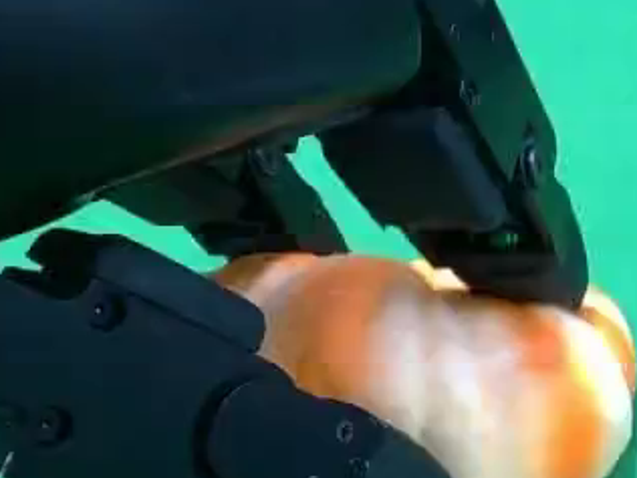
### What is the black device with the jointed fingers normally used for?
It is normally used for gripping and picking up objects.

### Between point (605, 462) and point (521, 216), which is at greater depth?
point (605, 462)

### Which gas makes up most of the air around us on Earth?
Nitrogen

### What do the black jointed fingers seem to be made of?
Black plastic or metal

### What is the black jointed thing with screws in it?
It is a robot gripper with mechanical fingers.

